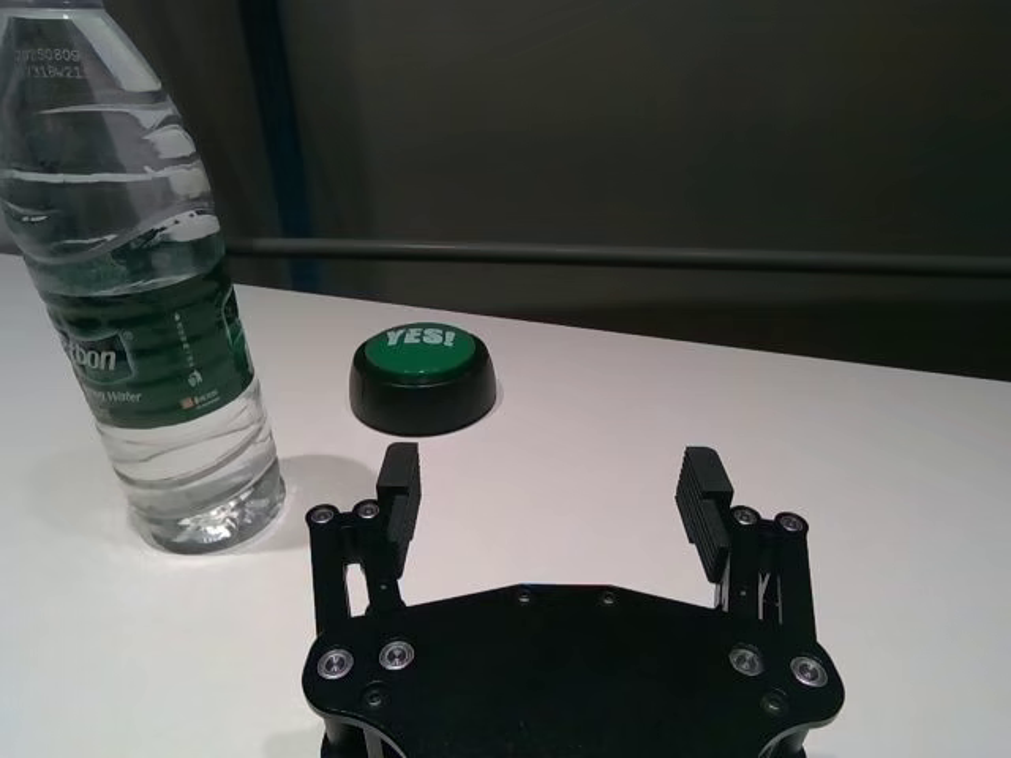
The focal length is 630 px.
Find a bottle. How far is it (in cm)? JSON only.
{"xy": [106, 201], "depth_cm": 20.1}
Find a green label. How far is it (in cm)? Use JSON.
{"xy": [160, 356], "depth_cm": 22.8}
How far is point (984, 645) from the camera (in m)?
0.233
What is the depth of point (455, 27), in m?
0.812
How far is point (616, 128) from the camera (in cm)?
82.8
